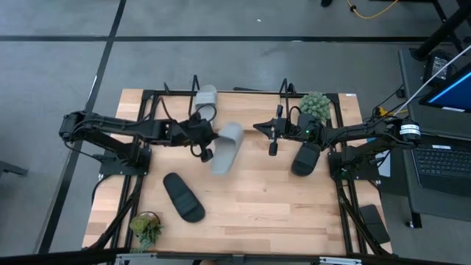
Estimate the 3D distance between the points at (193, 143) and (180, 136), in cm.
10.0
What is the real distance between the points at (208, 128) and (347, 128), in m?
0.459
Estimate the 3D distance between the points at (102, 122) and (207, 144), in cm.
33.6
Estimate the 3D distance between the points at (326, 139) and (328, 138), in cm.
0.8
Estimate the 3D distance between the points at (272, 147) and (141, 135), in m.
0.434
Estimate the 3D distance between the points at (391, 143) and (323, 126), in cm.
21.1
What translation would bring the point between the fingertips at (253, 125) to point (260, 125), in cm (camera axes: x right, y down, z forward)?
2.4, 0.0, -0.9
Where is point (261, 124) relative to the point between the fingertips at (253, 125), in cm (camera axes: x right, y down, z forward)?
2.9, -0.2, -1.3
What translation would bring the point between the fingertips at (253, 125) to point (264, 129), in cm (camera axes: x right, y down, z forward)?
3.9, 1.4, -2.1
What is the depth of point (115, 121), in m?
0.698
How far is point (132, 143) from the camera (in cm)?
91.3
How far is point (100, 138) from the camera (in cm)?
79.2
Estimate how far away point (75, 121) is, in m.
0.705
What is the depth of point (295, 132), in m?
0.836
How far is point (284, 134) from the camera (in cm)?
79.1
